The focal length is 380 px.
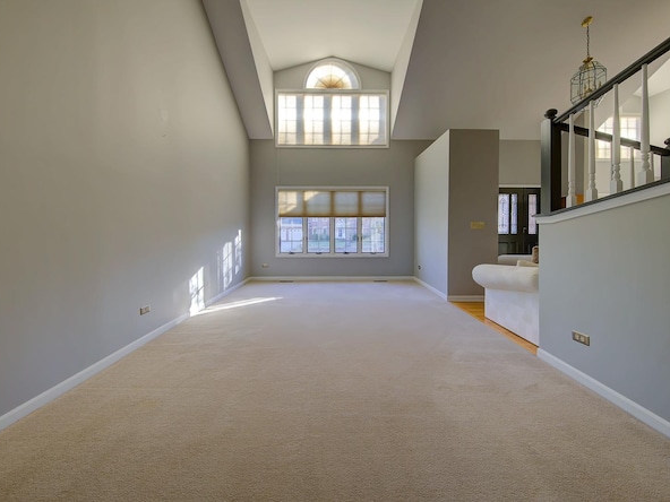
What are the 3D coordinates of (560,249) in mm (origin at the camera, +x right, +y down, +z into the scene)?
(1720, -13, 2872)

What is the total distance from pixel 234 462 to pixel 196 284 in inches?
149

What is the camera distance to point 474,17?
226 inches

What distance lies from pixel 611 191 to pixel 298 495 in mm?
2510

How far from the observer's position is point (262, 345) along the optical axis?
361cm

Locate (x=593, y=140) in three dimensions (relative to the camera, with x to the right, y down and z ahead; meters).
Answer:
(1.86, -0.79, 2.71)

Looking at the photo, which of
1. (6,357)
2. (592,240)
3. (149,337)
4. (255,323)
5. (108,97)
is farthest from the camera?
(255,323)

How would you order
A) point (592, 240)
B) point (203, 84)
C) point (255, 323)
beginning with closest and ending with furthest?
point (592, 240) < point (255, 323) < point (203, 84)

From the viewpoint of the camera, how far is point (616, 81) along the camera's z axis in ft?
8.02

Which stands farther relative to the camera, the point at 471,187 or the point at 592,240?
the point at 471,187

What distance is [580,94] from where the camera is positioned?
16.8ft

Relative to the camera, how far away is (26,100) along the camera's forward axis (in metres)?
2.29

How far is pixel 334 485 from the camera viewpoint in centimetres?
155

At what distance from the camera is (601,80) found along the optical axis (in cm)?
652

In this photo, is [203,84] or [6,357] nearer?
[6,357]

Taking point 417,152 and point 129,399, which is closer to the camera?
point 129,399

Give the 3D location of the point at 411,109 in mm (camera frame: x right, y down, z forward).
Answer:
(1529, -2833, 7606)

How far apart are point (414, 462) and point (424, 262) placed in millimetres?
6172

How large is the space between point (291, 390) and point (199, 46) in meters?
4.98

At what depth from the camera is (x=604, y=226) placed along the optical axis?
2.39m

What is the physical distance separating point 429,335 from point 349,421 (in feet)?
6.73

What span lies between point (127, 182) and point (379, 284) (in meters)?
5.50

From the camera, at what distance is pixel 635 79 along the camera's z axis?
708 cm
